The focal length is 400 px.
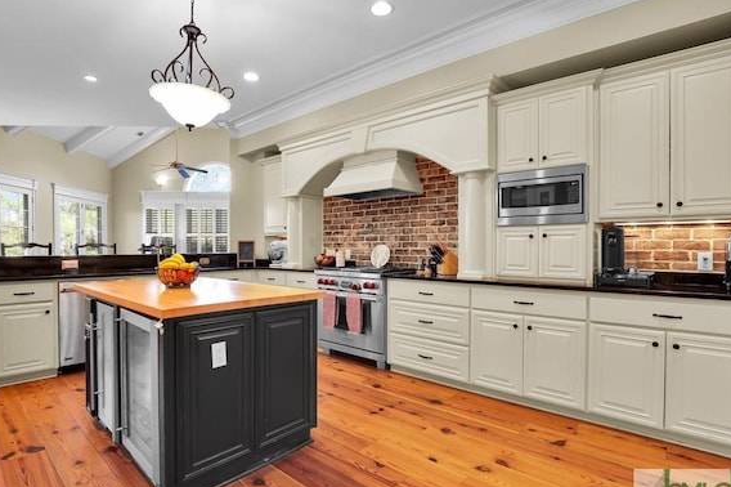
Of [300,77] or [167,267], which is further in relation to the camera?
[300,77]

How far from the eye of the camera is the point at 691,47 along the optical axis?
2812mm

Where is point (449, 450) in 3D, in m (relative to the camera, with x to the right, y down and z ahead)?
(0.49, 1.20, 2.33)

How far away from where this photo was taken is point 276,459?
2.20m

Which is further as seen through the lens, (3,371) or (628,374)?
(3,371)

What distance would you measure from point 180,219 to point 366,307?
648cm

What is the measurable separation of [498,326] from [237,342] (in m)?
1.99

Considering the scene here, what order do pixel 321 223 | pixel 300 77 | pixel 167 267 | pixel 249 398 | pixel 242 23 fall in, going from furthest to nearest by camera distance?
1. pixel 321 223
2. pixel 300 77
3. pixel 242 23
4. pixel 167 267
5. pixel 249 398

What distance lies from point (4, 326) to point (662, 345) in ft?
16.0

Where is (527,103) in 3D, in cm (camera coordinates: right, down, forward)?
(125, -108, 319)

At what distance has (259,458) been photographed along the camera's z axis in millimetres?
2125

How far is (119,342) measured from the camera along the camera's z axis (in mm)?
2228

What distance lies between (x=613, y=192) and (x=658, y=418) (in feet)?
4.77

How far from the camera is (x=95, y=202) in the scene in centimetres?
909

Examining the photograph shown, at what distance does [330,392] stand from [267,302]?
1521 millimetres

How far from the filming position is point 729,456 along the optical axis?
2298mm

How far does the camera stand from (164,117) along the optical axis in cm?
534

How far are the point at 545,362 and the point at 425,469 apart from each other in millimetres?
1261

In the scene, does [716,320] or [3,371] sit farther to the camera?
[3,371]

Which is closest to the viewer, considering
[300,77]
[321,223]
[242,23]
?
[242,23]

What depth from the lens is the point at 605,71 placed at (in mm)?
2856

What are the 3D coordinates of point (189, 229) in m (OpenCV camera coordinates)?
(-3.91, -0.30, 8.82)

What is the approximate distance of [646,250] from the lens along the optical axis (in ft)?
9.85
